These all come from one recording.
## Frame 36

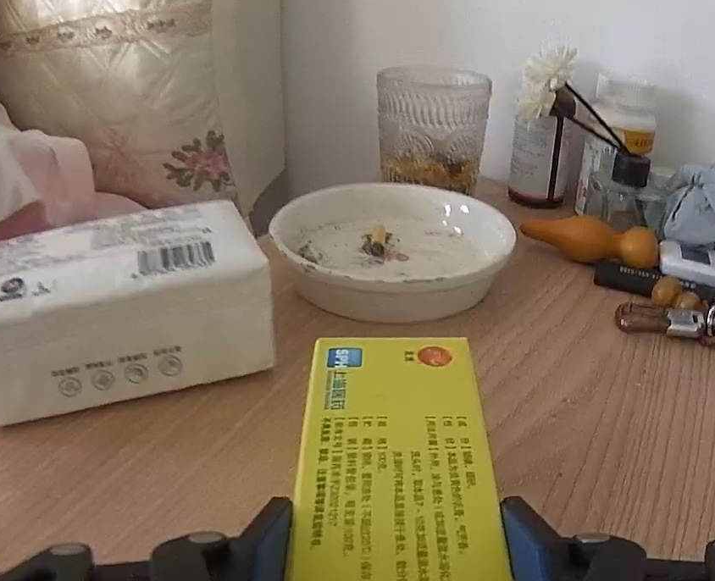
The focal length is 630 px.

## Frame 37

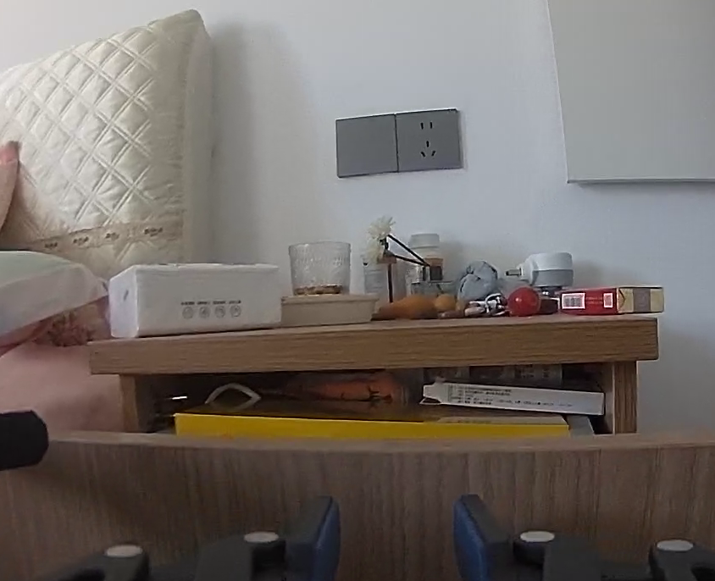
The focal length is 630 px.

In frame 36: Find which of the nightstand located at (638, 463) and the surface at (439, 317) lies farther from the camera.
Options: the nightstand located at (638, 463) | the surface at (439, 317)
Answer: the surface at (439, 317)
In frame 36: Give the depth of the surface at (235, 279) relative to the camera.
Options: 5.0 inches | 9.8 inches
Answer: 9.8 inches
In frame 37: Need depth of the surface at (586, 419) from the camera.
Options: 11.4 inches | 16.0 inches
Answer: 16.0 inches
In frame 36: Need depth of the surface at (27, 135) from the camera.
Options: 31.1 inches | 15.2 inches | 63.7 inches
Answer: 15.2 inches
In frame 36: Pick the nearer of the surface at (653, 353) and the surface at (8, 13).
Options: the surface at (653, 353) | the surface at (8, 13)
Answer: the surface at (653, 353)
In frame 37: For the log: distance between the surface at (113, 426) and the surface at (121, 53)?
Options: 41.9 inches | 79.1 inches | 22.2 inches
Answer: 22.2 inches
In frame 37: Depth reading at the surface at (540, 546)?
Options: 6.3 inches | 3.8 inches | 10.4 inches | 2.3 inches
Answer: 3.8 inches
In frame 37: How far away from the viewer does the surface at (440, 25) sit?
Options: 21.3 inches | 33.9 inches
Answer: 33.9 inches
